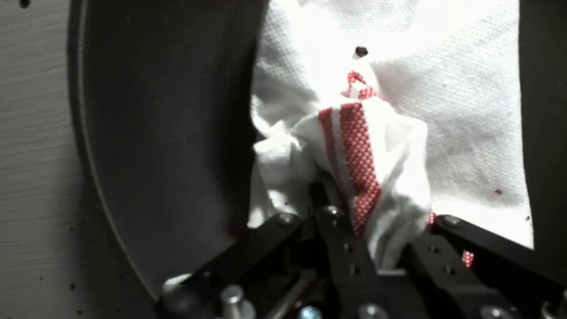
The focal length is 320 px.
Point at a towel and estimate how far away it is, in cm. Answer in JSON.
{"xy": [369, 146], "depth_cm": 12.1}
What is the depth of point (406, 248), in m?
0.105
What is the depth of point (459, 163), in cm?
15.8
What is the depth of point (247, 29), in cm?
17.6
